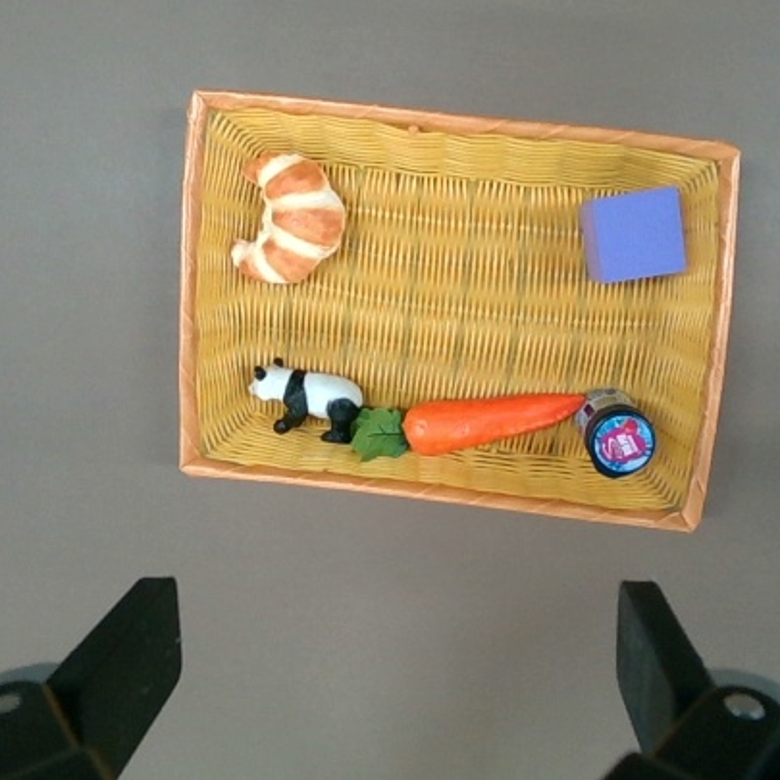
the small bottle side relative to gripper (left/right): right
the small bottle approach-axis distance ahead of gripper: 35.1 centimetres
